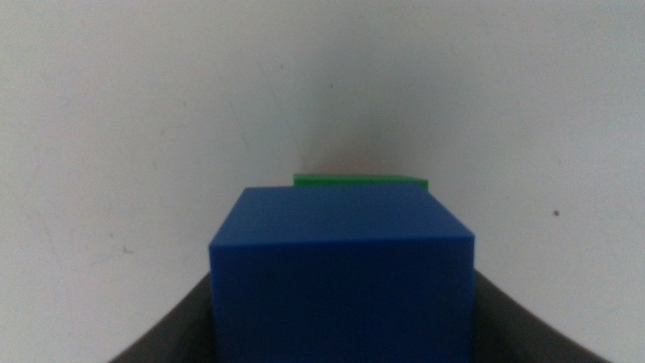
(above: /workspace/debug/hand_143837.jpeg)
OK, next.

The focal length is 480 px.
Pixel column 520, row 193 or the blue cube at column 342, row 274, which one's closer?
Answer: the blue cube at column 342, row 274
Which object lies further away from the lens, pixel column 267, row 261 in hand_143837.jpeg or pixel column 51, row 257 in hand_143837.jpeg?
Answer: pixel column 51, row 257 in hand_143837.jpeg
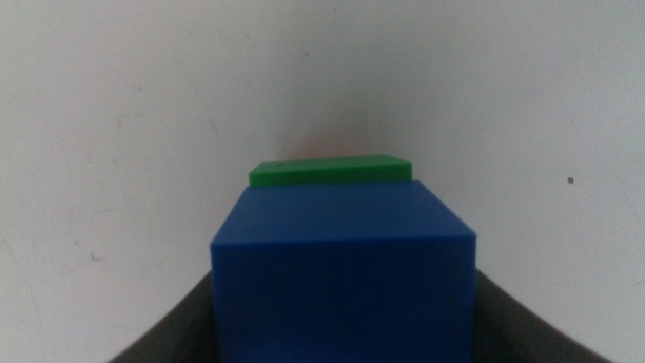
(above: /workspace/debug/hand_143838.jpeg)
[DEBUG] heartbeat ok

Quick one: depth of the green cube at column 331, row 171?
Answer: 8.0 in
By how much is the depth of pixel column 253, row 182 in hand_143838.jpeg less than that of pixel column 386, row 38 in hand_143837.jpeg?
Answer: 2.0 in
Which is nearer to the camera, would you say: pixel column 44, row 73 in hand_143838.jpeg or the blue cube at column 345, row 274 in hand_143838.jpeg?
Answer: the blue cube at column 345, row 274 in hand_143838.jpeg
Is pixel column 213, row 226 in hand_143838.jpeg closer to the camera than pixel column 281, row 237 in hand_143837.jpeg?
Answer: no
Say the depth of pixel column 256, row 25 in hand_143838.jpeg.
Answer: 9.1 in
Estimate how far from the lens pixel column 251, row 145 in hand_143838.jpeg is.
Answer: 9.4 in
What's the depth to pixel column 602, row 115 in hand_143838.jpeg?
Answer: 9.4 in
